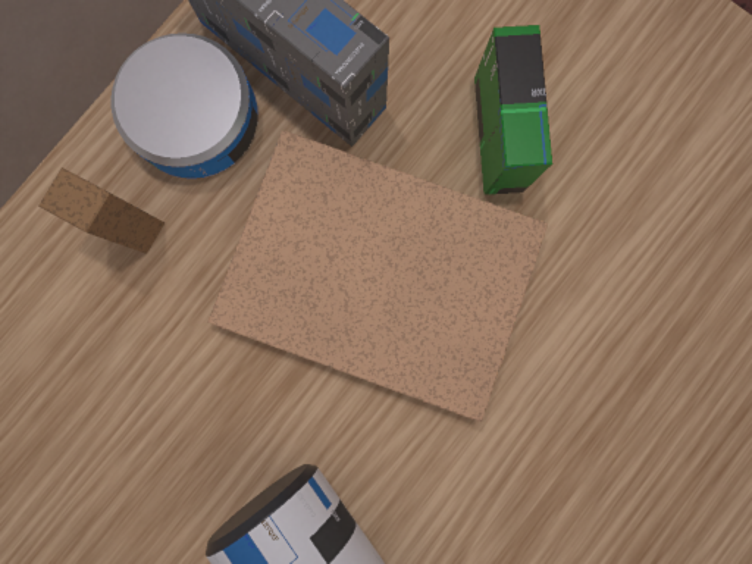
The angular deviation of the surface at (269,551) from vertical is 86°.
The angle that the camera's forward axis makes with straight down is 5°.
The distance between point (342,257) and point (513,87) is 5in.
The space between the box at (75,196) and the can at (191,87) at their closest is 1in.
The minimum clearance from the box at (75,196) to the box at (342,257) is 2in.
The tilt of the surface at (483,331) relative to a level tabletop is 0°.
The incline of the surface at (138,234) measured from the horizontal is 90°.
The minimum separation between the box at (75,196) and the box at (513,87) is 8in.
